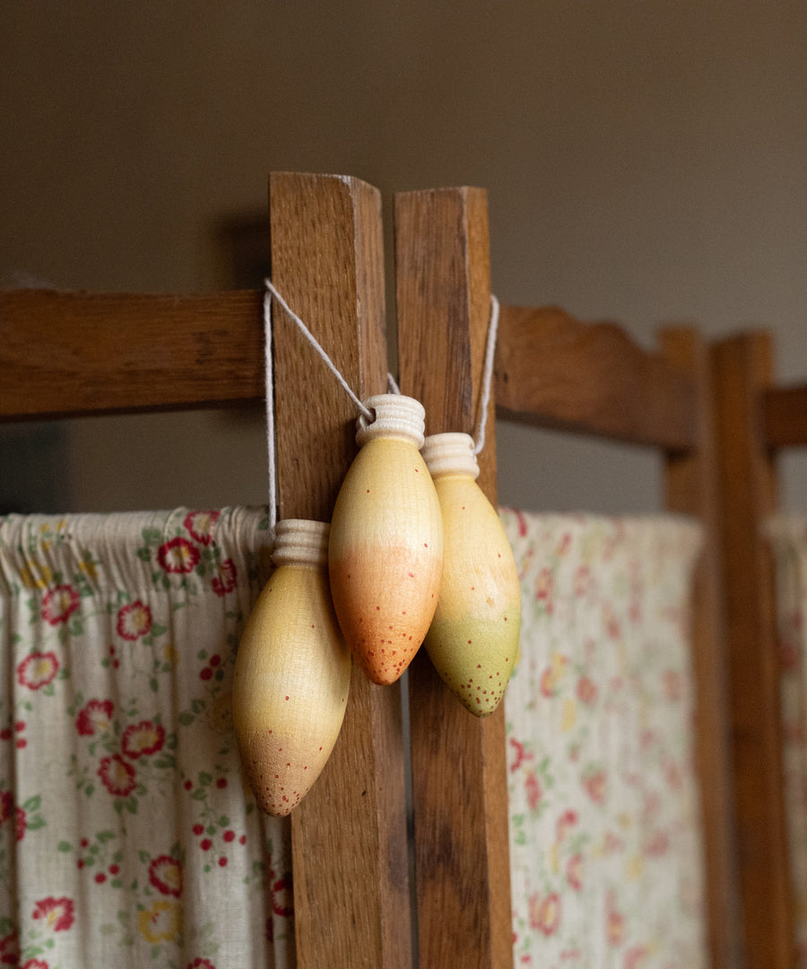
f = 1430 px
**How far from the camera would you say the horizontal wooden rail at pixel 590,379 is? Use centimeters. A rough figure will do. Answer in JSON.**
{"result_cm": 50}

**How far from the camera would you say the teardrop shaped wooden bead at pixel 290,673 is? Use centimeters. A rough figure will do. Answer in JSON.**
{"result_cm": 34}

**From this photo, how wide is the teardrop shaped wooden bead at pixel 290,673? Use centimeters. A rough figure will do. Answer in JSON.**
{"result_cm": 3}

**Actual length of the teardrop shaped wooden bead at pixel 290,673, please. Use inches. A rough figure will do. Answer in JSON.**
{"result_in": 3}

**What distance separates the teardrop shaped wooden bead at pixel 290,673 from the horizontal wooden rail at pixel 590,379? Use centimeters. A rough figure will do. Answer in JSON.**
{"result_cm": 20}

